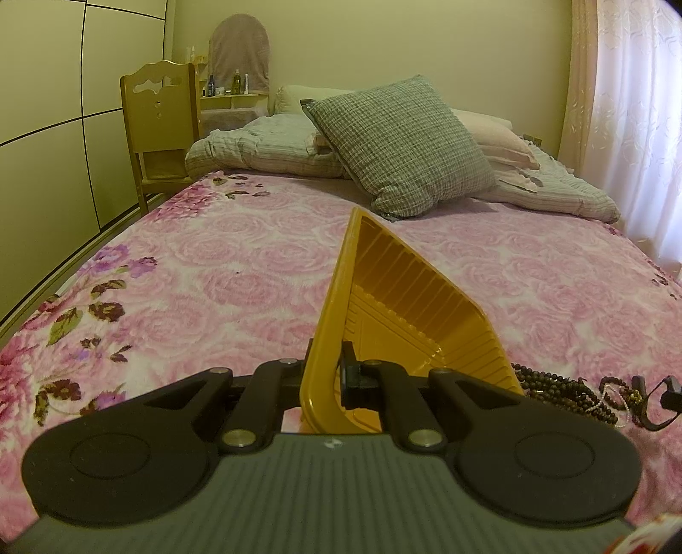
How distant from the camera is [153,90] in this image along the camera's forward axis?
1.014 metres

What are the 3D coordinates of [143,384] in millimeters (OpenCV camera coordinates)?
(-184, 112, 256)

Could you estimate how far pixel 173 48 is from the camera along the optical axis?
5.347ft

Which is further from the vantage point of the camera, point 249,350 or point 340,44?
point 340,44

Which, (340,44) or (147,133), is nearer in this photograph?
(147,133)

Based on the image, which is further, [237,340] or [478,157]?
[478,157]

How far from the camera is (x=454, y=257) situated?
562mm

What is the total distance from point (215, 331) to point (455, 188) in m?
0.650

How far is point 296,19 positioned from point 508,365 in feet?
7.123

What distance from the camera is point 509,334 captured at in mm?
381

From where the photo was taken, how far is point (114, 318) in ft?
1.086

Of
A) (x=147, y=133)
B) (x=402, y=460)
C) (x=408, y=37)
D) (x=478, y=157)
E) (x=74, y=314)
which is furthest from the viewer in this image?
(x=408, y=37)

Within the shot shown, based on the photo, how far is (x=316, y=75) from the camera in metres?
1.757

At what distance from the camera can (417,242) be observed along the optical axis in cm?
60.2

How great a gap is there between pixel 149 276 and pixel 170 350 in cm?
17.1

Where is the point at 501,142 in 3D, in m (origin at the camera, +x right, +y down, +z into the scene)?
(0.545, -0.412, 0.862)

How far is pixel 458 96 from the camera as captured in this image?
69.56 inches

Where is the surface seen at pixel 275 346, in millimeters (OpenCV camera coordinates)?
(-61, 82, 331)

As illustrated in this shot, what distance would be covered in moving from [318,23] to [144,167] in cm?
138.4

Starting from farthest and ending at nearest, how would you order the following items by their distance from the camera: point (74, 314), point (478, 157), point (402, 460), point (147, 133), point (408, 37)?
point (408, 37) > point (147, 133) > point (478, 157) > point (74, 314) > point (402, 460)

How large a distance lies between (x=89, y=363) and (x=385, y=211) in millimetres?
630

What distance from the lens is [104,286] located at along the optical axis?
38.4 cm

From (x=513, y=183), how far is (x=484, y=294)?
611 mm
